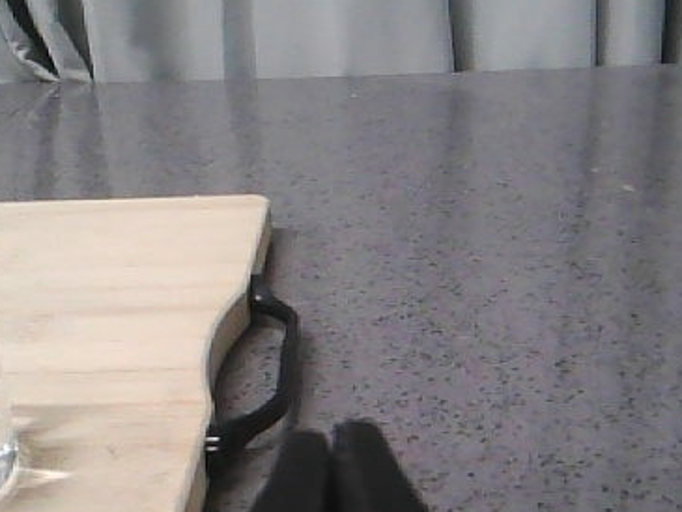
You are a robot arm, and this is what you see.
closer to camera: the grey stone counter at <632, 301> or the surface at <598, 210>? grey stone counter at <632, 301>
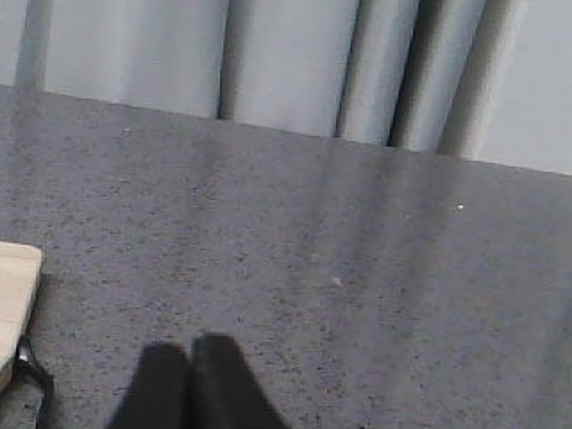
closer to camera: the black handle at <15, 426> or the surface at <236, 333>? black handle at <15, 426>
